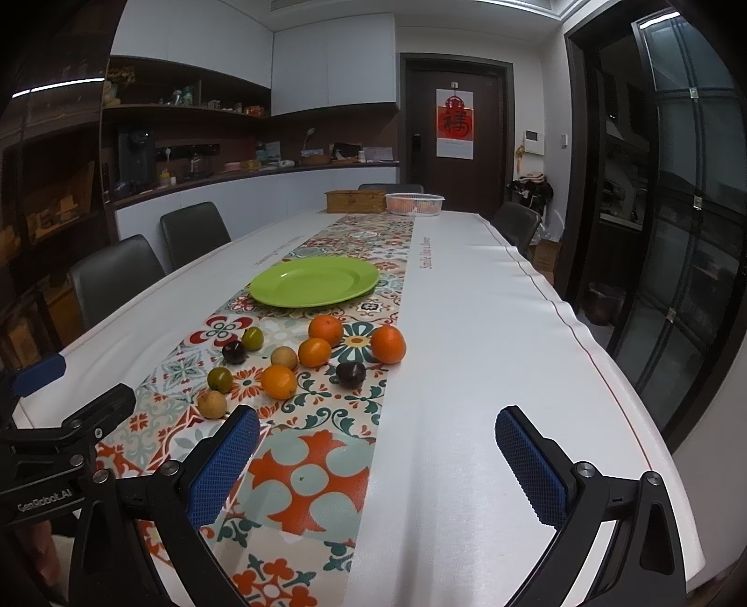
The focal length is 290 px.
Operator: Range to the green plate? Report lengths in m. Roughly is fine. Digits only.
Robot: 0.49
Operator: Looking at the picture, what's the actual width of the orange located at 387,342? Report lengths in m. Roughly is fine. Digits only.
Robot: 0.03
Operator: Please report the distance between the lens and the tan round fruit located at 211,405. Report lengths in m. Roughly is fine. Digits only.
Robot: 0.22
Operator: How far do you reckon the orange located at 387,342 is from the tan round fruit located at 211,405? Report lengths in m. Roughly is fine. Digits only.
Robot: 0.18
